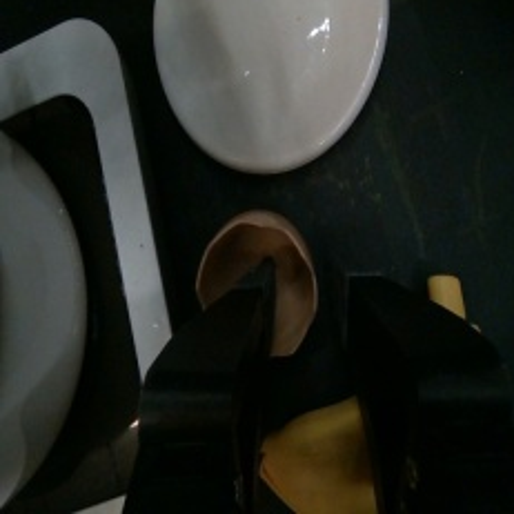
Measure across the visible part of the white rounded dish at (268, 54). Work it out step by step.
Physical size ≈ 9.4 cm
Edge pixels: (156, 58), (381, 58)
Size in pixels = 381 − 156 = 225 px
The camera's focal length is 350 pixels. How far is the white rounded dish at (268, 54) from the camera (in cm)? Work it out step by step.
Depth = focal length × physical size / size in pixels = 350 × 9.4 / 225 = 14.6 cm
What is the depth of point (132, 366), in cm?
12.3
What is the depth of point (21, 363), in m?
0.09
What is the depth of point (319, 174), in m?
0.15
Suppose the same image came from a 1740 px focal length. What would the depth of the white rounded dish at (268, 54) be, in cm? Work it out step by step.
Depth = focal length × physical size / size in pixels = 1740 × 9.4 / 225 = 72.7 cm
